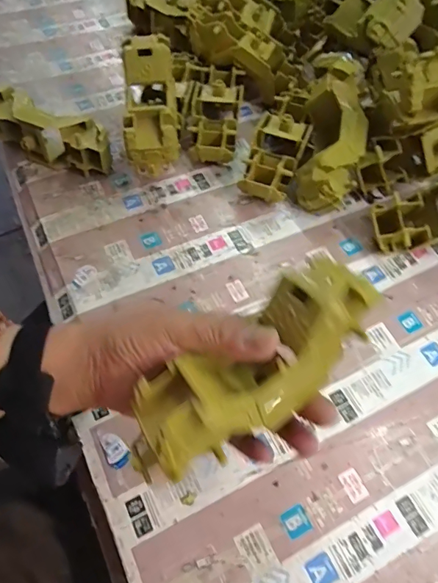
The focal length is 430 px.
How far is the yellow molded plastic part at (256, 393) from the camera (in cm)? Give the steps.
Opposite edges: (133, 464), (372, 285)
Actual span ≈ 17.8 cm
Span in pixels = √((372 − 133)² + (464 − 285)²) = 299 px
Distance = focal length × actual span / span in pixels = 430 × 17.8 / 299 = 25.6 cm
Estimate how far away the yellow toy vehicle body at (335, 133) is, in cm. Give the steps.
Opposite edges: (346, 54), (319, 212)
Actual span ≈ 17.3 cm
Span in pixels = √((346 − 319)² + (212 − 54)²) = 160 px
Distance = focal length × actual span / span in pixels = 430 × 17.3 / 160 = 46.5 cm
